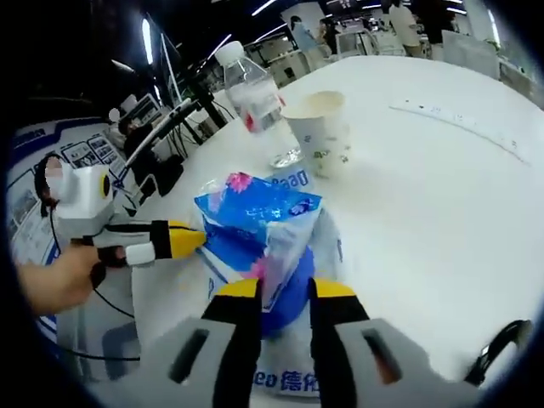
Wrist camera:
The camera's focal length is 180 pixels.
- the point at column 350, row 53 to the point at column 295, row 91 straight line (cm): 226.2
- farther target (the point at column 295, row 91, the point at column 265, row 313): point at column 295, row 91
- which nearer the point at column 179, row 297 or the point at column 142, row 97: point at column 179, row 297
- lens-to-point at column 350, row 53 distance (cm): 171.2
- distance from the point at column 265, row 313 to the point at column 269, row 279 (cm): 3.4
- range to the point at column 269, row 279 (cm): 11.0
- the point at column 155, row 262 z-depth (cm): 23.8
